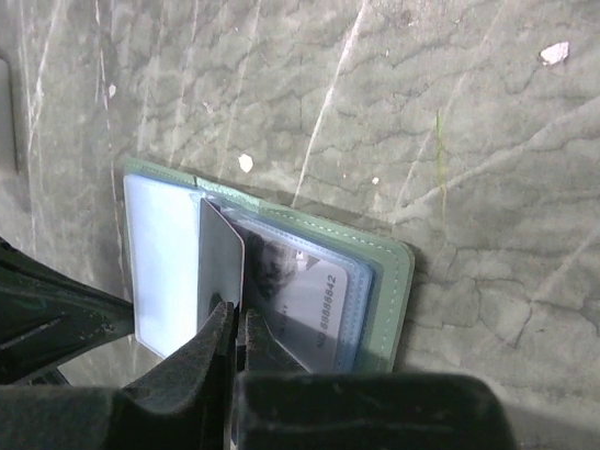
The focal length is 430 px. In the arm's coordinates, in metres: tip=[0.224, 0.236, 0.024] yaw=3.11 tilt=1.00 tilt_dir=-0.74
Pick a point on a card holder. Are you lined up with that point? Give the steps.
Card holder: pixel (162, 197)
Where the gripper would land if it went straight down: (267, 302)
Error right in the image ≈ -0.067 m
Error up in the image ≈ 0.030 m
Image right, in the arm's axes = (cos(yaw), sin(yaw)) = (cos(3.11), sin(3.11)) = (-1.000, 0.032)
Image up, in the arm's axes = (-sin(yaw), cos(yaw)) = (-0.032, -1.000)
Move = error right × image right + error up × image up = -0.067 × (-1.000, 0.032) + 0.030 × (-0.032, -1.000) = (0.066, -0.032) m
New position = tip + move = (0.224, 0.236) + (0.066, -0.032) = (0.290, 0.204) m
Distance to move = √(0.066² + (-0.032)²) = 0.073 m
Lined up (within 0.02 m)? 0.073 ≥ 0.02, so no
